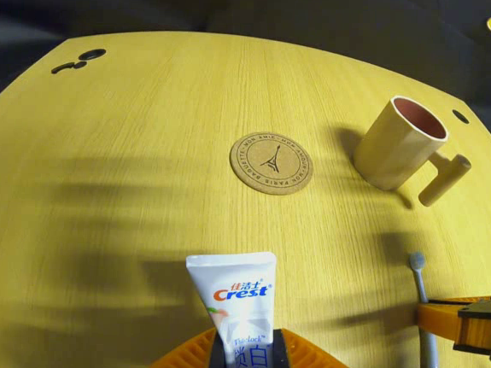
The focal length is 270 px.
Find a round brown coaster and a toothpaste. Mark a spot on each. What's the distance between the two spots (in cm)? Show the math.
Round brown coaster: pixel (271, 159), depth: about 28.1 cm
Toothpaste: pixel (232, 277), depth: about 10.3 cm
Gap in the image plane: about 9.7 cm
Depth gap = 28.1 - 10.3 = 17.8 cm
Straight-line distance = sqrt(gap in the image plane^2 + depth gap^2) = sqrt(9.7^2 + 17.8^2) = 20.3 cm
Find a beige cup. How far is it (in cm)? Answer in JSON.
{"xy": [403, 140], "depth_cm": 23.7}
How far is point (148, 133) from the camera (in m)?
0.270
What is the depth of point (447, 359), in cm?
20.3
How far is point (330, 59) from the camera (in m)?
0.480
